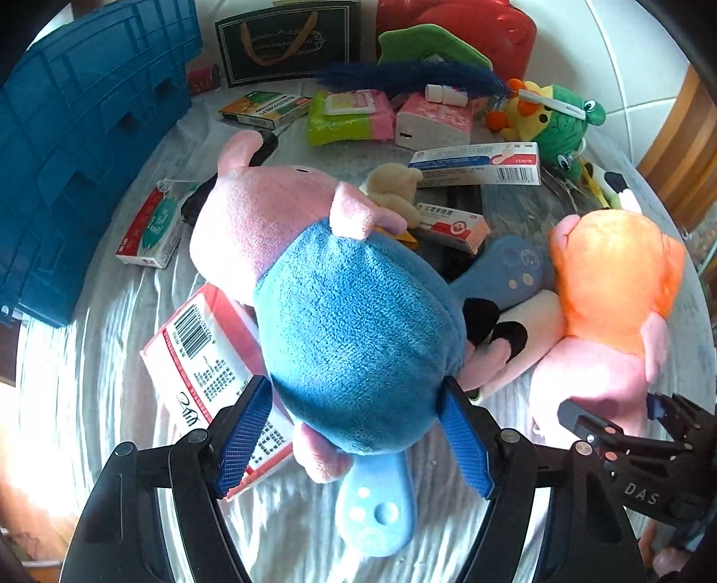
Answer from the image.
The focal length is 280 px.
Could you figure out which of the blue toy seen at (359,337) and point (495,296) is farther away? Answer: Point (495,296).
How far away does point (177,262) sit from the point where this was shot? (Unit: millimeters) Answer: About 219 mm.
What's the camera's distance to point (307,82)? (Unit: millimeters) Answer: About 393 mm.
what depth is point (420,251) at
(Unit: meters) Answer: About 0.22 m.
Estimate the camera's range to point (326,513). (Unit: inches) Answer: About 6 in.
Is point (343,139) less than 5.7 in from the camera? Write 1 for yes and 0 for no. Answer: 0
